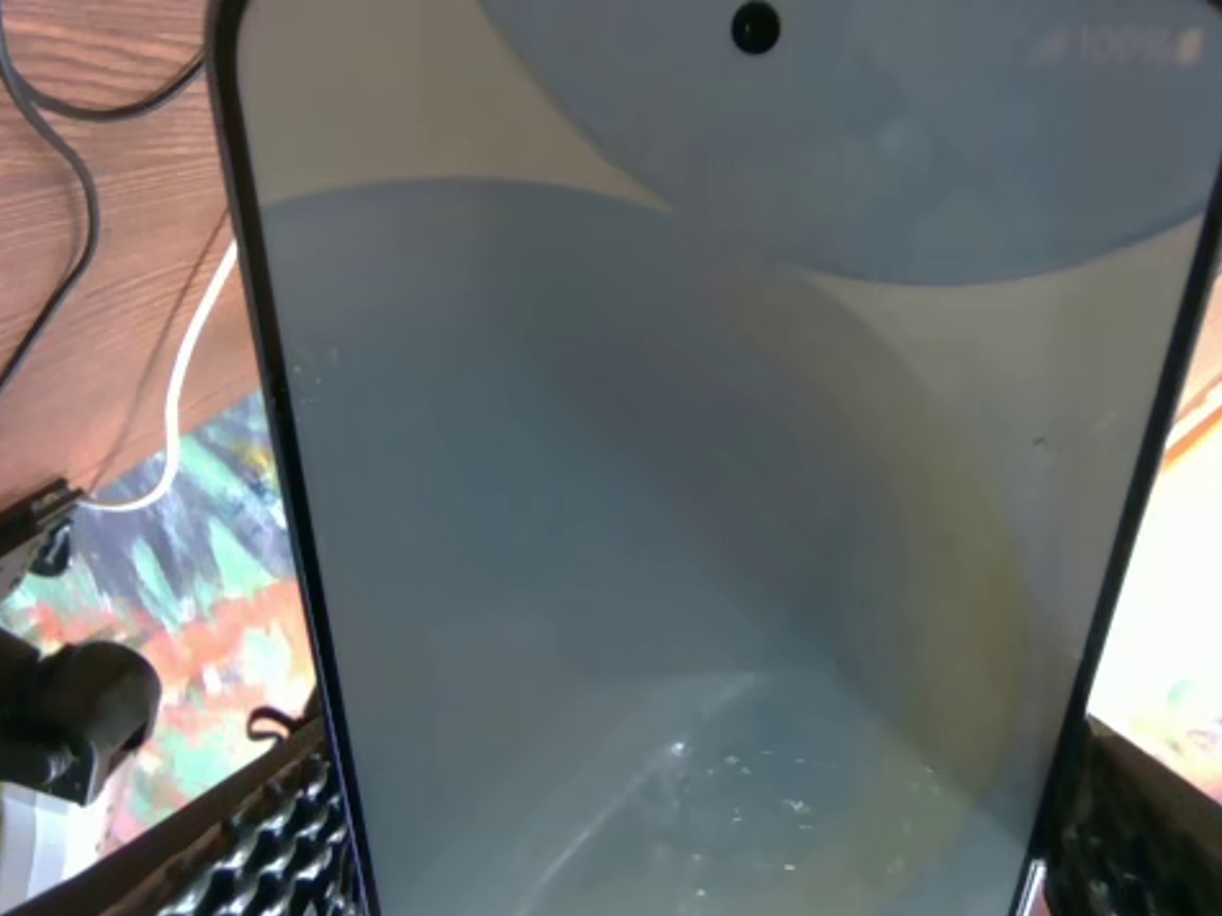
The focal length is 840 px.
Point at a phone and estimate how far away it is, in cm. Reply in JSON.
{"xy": [726, 271], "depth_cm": 6.5}
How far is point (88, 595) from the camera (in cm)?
118.2
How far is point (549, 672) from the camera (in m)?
0.078
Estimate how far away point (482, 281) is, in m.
0.066
